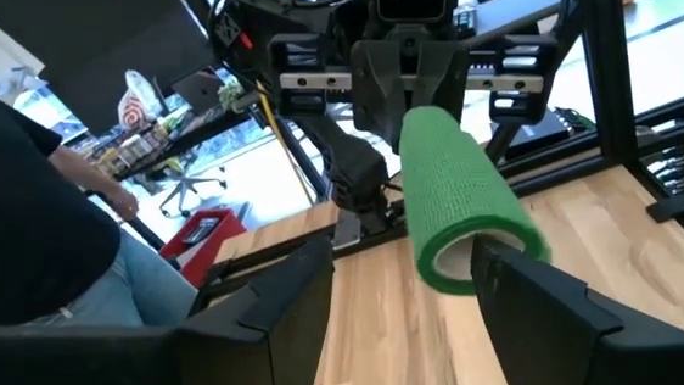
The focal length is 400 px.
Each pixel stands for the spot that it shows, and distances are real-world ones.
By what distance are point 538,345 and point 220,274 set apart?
2.605 ft

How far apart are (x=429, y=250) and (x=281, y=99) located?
0.656 feet

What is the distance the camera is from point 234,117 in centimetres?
193.0

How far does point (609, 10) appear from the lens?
1.374ft

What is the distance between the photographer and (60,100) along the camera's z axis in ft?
11.378

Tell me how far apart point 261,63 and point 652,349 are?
0.550 metres

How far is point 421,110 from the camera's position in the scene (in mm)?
190

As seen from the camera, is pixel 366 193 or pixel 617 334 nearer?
pixel 617 334

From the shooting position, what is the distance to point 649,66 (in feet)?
6.206

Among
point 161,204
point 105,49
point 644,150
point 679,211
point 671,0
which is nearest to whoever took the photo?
point 679,211

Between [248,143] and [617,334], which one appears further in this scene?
[248,143]

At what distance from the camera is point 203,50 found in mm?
3155

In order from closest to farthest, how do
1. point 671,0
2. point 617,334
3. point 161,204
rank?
point 617,334, point 671,0, point 161,204

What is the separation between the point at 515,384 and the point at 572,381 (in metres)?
0.023

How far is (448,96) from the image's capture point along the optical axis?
0.778 feet

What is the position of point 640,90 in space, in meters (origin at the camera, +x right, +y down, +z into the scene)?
(1.428, -0.486, 1.799)

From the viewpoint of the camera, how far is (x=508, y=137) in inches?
20.41

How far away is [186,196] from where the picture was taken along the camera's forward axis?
143.63 inches

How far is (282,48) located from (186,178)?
3.556m

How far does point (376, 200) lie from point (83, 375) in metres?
0.580

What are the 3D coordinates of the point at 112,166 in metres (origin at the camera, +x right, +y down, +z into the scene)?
(-1.269, -0.145, 2.216)

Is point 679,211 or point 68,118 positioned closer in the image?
point 679,211

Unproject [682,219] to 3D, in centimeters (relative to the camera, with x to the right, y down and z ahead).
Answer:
(38.5, 3.1, 42.4)
